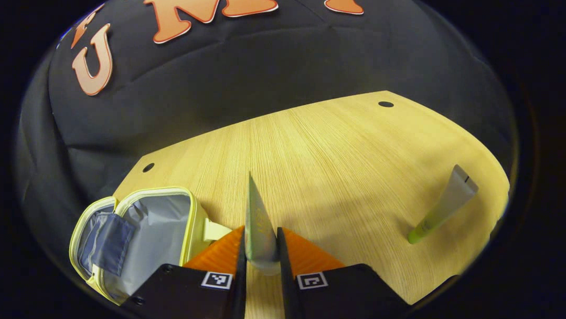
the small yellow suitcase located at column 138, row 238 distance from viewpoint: 21 cm
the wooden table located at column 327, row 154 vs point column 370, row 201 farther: the wooden table located at column 327, row 154
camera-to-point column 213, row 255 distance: 9 cm
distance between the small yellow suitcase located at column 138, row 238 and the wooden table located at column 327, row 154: 44 cm
